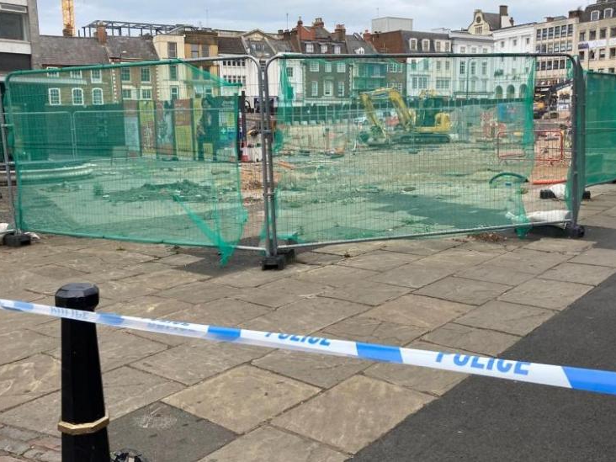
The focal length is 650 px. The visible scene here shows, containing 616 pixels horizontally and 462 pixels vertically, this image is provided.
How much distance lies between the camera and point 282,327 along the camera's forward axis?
17.2 feet

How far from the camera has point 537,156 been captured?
8.87 m

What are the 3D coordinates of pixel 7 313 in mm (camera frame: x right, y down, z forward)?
(-2691, 738, 5889)

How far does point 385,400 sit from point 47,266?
5.32 metres

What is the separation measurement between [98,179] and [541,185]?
23.8 feet

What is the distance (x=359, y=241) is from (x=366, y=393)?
3870 millimetres

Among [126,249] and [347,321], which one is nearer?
[347,321]

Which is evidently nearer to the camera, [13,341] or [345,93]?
[13,341]

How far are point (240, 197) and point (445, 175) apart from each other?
257cm

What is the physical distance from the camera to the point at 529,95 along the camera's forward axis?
26.1ft

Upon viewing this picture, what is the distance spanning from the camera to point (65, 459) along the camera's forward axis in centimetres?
267

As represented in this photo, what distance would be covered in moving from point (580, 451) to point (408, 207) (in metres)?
5.23

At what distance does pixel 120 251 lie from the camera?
336 inches

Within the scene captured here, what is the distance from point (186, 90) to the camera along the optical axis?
7.33 meters

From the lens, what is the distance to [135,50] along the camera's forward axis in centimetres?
7919

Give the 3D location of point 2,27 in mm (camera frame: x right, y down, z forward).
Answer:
(-17965, -11969, 38669)

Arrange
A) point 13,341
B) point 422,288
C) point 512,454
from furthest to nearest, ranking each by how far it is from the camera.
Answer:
point 422,288 → point 13,341 → point 512,454

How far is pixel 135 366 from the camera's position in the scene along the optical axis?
4564 mm

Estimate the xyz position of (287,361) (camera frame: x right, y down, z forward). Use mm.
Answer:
(-143, 913, 4552)

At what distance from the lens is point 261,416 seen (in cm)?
374

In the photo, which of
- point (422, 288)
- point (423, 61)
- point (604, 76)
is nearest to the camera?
point (422, 288)

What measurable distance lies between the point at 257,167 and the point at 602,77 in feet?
19.7

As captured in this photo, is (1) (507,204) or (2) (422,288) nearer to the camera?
(2) (422,288)
